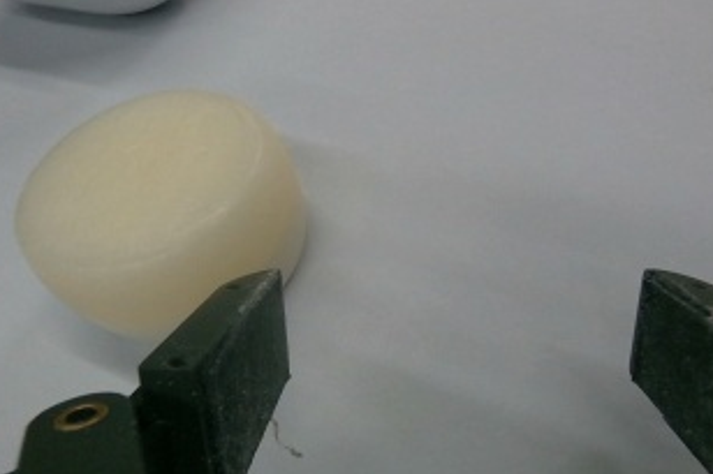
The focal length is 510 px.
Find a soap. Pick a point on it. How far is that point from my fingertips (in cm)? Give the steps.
Where the fingertips would meet: at (460, 304), depth ≈ 11.2 cm
Soap: at (163, 206), depth ≈ 11.1 cm
Forward = object depth - fingertip depth = 11.1 - 11.2 = -0.1 cm
Right of the fingertips ≈ -6.6 cm
Down from the fingertips ≈ -2.2 cm
Distance = √(forward² + right² + down²) = √((-0.1)² + (-6.6)² + (-2.2)²) = 7.0 cm
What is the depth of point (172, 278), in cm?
10.9
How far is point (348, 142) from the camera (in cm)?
16.4
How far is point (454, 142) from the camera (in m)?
0.158
